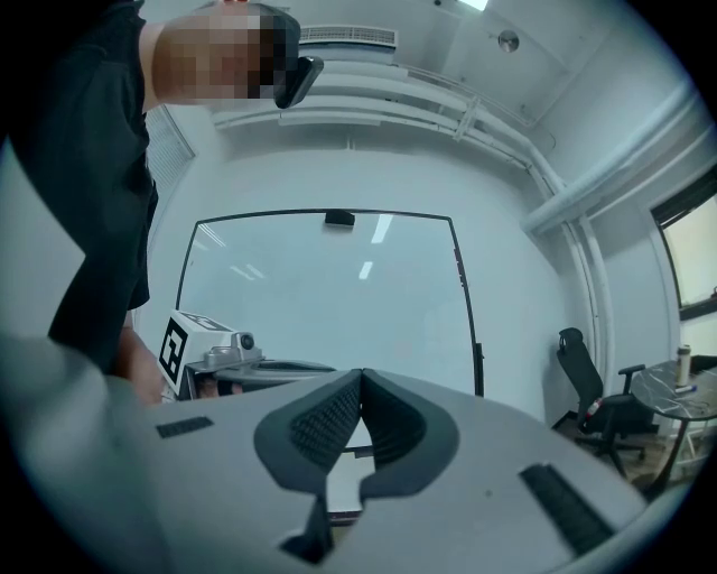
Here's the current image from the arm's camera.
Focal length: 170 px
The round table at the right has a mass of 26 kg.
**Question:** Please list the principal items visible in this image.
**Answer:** The items in view include a dark gripper, a person in dark clothing, a framed board, an office chair, a table, white pipes and a window.

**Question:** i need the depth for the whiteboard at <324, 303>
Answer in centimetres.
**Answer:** 56.4 cm

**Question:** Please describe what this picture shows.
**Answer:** The picture shows a wide-angle view from a gripper in a white-walled room, with a person in dark clothing standing at the left and office furniture at the right.

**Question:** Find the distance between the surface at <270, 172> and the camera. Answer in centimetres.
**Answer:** 103.0 cm

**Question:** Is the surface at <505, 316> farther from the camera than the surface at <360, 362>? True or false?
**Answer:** True

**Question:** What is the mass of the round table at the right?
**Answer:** The mass of the round table is 26 kg.

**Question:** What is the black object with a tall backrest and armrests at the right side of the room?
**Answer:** An office chair.

